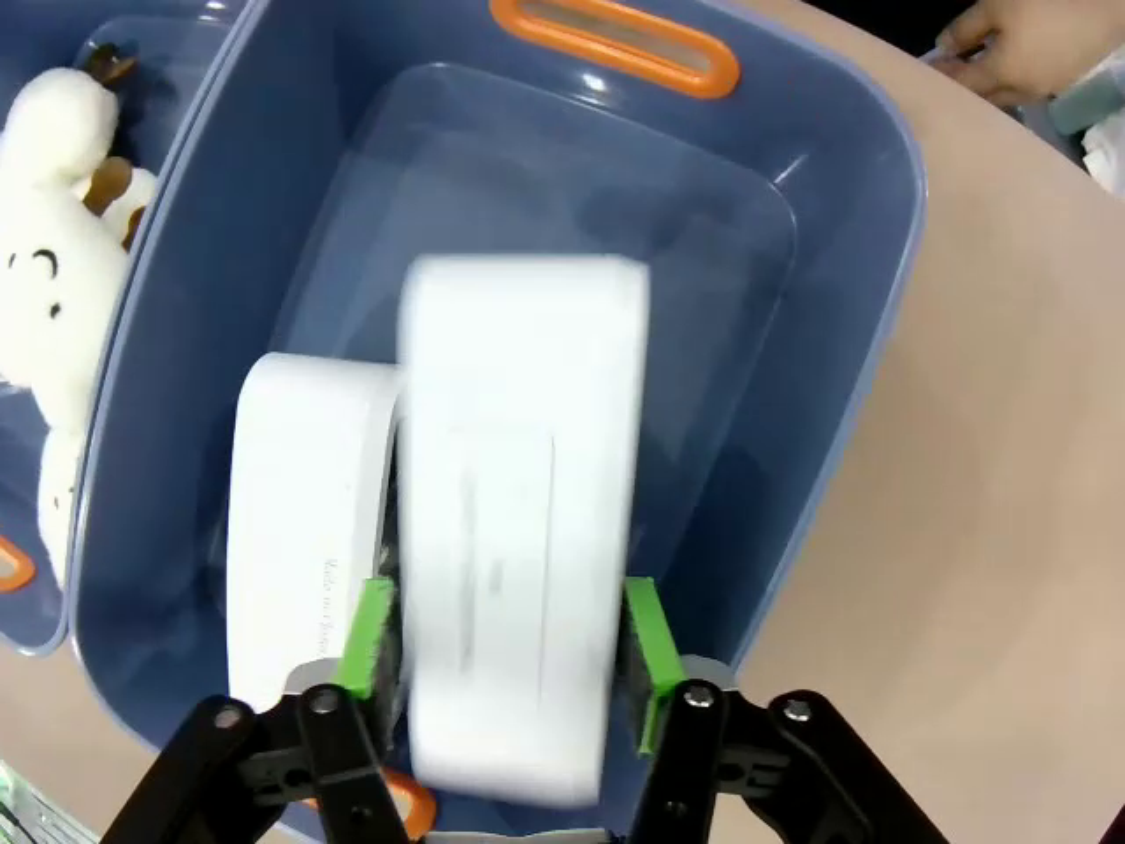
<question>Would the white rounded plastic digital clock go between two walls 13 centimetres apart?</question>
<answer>Yes.</answer>
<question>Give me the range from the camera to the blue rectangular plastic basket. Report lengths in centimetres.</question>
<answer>Around 16 centimetres.</answer>
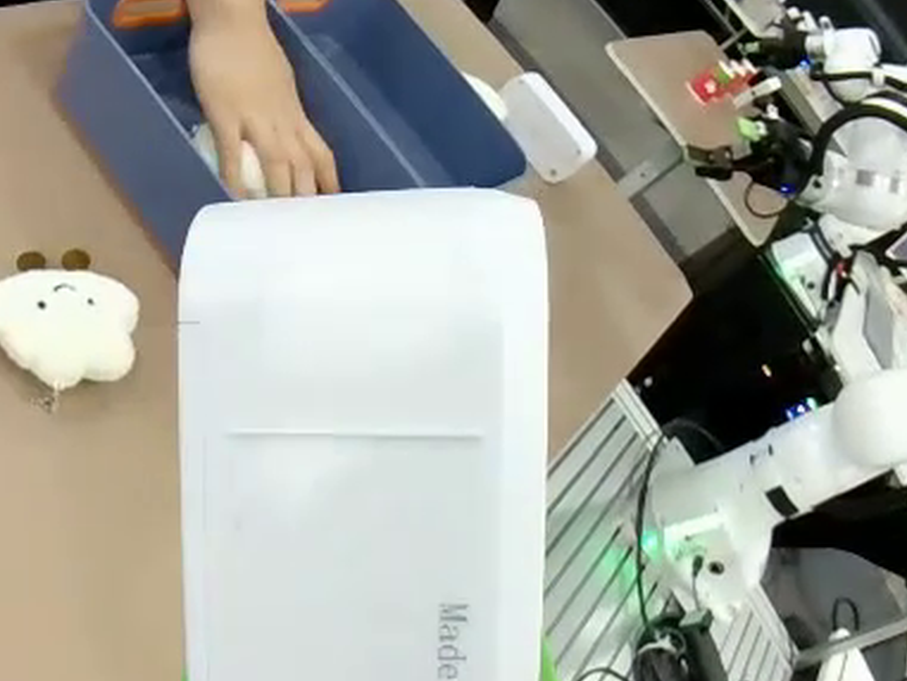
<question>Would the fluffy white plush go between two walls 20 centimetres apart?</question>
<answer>Yes.</answer>
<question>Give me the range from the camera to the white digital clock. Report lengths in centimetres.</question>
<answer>Around 10 centimetres.</answer>
